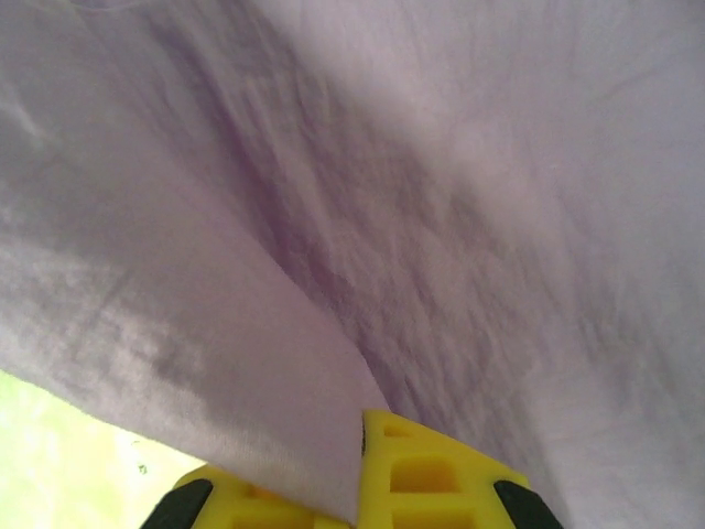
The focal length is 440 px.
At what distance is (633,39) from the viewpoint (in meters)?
0.123

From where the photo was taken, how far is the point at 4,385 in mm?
167

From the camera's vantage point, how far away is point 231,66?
0.141 m

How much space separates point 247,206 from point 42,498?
14.5 centimetres

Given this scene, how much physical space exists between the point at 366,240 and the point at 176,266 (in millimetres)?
70

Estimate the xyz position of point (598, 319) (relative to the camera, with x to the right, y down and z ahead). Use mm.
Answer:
(72, 15, 125)

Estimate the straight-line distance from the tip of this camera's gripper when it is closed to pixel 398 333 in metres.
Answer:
0.046

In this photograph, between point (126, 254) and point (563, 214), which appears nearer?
point (126, 254)

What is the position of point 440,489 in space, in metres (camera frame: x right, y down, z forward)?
(0.014, 0.036, 0.071)

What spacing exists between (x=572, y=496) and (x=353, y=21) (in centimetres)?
15.9

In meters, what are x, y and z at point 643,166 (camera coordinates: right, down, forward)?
(0.085, -0.030, 0.125)

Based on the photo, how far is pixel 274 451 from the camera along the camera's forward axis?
0.063m

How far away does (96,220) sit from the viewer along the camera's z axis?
0.255 ft

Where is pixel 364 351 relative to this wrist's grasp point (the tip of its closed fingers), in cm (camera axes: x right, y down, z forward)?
(0.3, -1.0, 4.3)

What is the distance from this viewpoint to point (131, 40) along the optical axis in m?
0.147

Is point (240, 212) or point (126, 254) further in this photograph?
point (240, 212)

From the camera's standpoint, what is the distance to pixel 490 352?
0.132m

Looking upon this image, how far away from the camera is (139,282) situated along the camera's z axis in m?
0.073

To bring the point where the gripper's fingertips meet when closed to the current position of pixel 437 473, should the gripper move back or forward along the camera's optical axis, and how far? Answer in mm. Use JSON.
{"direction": "back", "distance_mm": 22}

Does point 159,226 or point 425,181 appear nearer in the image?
point 159,226

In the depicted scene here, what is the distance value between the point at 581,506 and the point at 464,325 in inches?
2.56

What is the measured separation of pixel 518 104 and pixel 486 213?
0.033 m

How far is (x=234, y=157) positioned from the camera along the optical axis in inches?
5.63

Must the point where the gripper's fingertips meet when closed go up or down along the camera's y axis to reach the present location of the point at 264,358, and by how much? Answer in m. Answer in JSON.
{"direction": "up", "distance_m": 0.020}

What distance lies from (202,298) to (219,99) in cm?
9.3
